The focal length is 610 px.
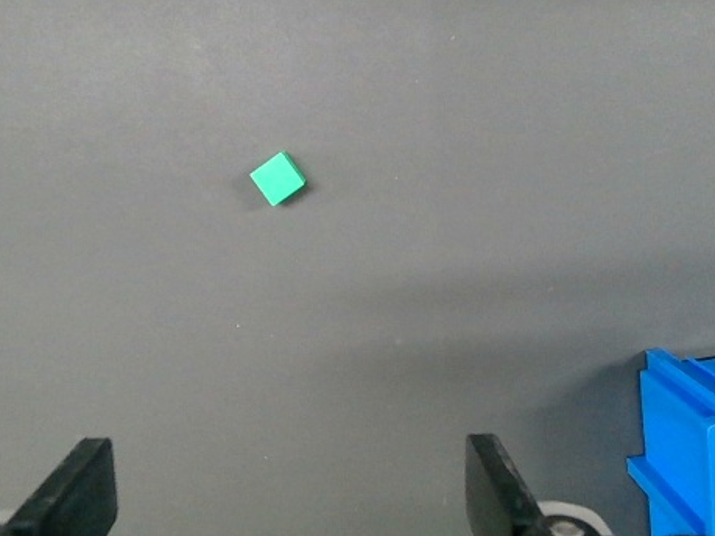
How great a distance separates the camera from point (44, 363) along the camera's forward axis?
1.951ft

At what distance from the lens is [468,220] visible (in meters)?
0.581

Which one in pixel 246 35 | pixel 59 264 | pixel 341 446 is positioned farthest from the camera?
pixel 341 446

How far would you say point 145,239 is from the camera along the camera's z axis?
0.573m

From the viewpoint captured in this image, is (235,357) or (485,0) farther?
(235,357)

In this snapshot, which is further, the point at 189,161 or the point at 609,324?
the point at 609,324

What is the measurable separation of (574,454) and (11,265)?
1.958 feet

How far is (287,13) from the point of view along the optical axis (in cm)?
53.5

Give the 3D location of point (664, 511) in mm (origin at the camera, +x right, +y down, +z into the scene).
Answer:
(289, 229, 586)

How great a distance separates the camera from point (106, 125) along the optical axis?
0.549 metres

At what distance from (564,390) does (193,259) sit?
39.2 cm

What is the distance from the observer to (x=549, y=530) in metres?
0.109

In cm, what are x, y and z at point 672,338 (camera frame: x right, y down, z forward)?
(31.3, 7.0, 61.5)

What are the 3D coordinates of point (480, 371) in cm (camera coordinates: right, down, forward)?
(12.2, 10.3, 61.4)

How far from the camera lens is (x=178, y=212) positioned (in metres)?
0.569

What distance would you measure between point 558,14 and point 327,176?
0.255 m

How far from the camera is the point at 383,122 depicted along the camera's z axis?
559mm

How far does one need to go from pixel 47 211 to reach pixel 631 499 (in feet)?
2.170

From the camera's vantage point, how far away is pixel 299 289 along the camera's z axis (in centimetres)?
58.9

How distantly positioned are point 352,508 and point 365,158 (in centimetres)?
36.3

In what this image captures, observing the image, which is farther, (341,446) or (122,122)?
(341,446)

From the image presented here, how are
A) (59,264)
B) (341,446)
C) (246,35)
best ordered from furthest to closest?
(341,446)
(59,264)
(246,35)

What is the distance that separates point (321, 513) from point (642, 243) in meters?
0.423
